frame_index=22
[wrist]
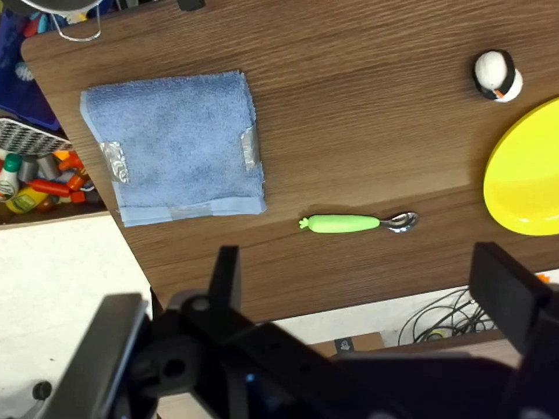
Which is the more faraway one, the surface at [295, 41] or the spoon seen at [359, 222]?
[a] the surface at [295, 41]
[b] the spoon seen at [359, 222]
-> b
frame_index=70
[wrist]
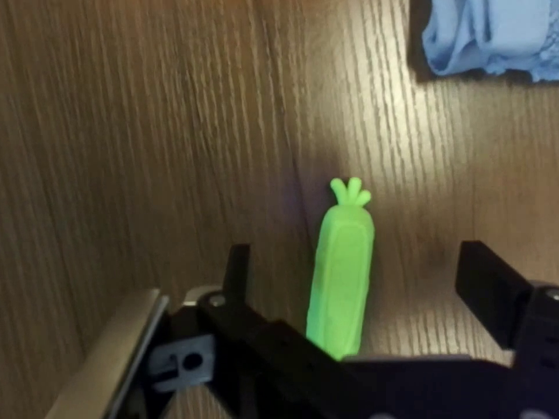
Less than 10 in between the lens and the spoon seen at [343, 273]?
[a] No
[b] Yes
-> b
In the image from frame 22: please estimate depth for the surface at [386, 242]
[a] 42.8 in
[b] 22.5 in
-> b
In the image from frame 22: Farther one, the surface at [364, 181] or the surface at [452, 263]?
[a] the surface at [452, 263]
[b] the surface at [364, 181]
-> a
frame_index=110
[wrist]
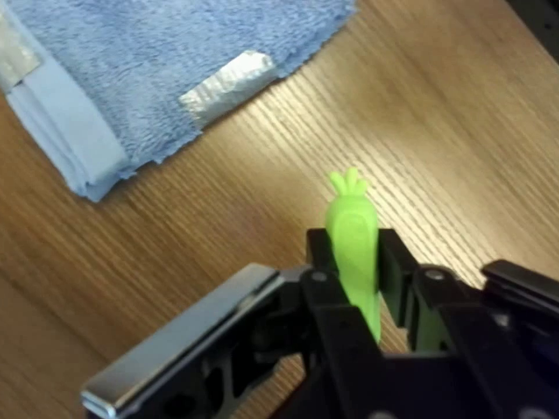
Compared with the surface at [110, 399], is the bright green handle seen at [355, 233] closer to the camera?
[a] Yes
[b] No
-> b
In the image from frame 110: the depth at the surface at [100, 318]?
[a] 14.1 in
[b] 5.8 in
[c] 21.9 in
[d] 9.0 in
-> d
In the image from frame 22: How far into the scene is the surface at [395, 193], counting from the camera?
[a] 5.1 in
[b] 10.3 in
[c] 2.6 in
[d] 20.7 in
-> d
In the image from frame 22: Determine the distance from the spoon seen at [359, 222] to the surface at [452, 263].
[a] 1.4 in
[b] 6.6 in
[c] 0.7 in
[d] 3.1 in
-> b
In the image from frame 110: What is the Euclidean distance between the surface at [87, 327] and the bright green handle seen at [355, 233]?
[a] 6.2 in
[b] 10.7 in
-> a
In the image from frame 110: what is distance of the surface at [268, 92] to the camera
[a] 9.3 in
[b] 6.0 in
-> a
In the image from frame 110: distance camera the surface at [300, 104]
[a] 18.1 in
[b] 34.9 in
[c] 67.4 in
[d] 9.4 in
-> d
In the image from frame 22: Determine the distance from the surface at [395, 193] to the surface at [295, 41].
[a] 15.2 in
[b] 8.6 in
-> b
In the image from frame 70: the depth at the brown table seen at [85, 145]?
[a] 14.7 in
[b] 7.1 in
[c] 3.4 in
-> b
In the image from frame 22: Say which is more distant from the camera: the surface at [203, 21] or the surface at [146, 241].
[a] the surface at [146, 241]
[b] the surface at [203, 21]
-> a
